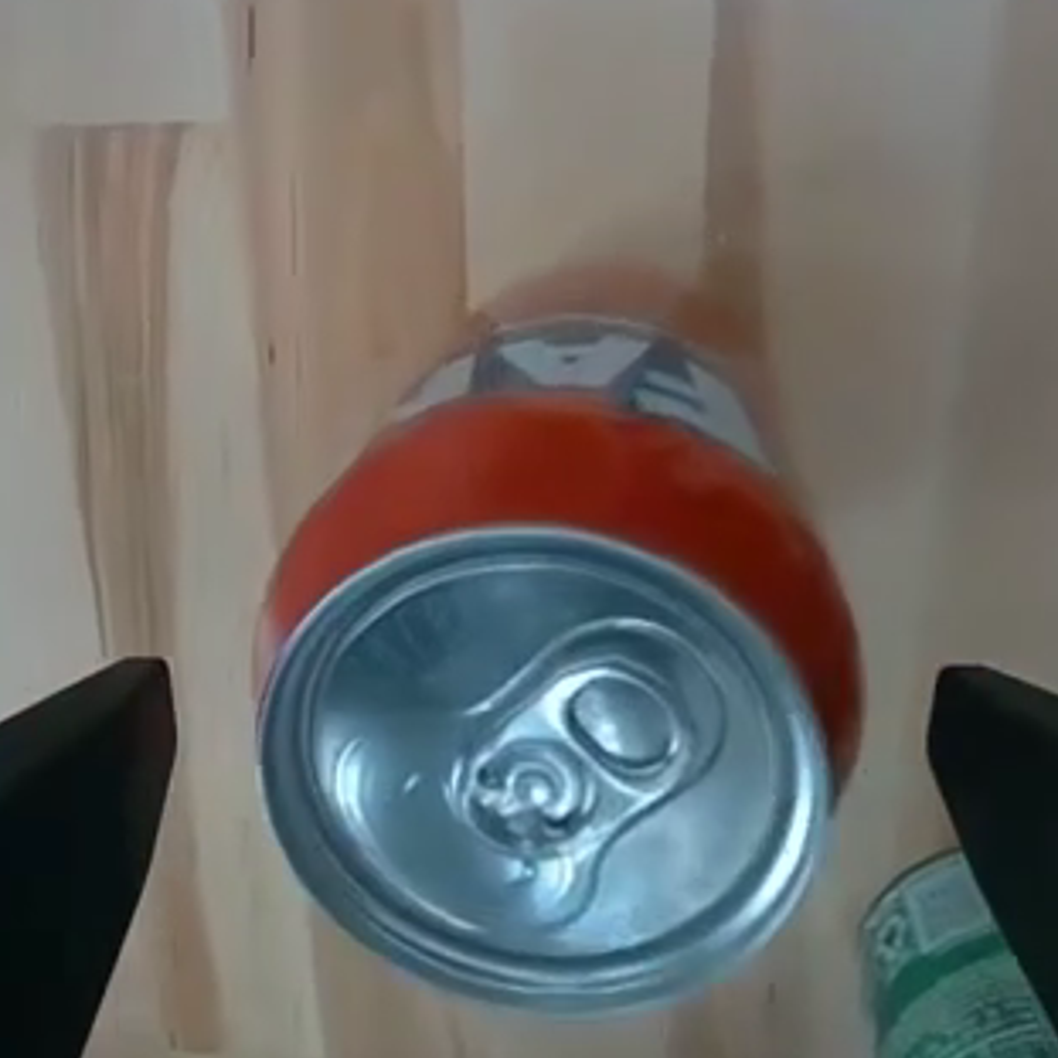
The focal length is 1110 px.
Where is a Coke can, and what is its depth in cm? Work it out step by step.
Pixel: (563, 709)
Endpoints: (264, 789), (822, 546)
Apparent size = √((822 - 264)² + (789 - 546)²) = 609 px
Actual size ≈ 5.9 cm
Distance = focal length × actual size / apparent size = 1110 × 5.9 / 609 = 10.8 cm
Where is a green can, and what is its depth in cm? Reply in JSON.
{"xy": [971, 1056], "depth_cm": 18.7}
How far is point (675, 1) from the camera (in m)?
0.19
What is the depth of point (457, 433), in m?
0.11
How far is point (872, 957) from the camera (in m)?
0.23
